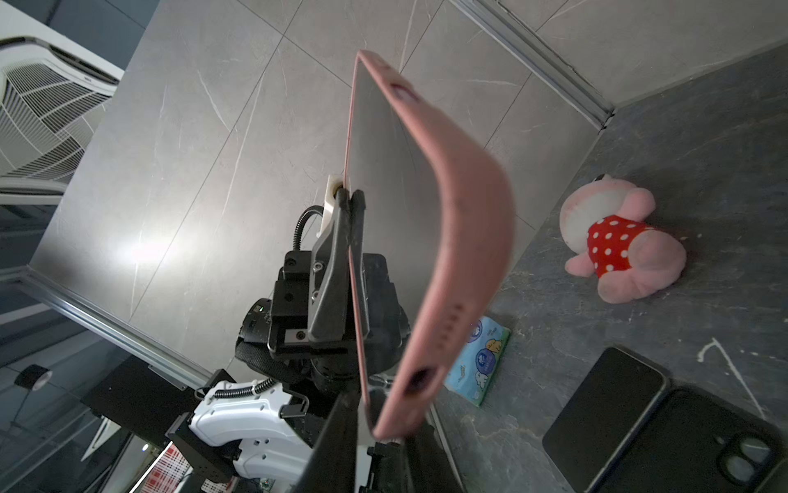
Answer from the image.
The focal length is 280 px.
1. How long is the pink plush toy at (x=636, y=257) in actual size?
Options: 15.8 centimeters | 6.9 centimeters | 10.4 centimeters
15.8 centimeters
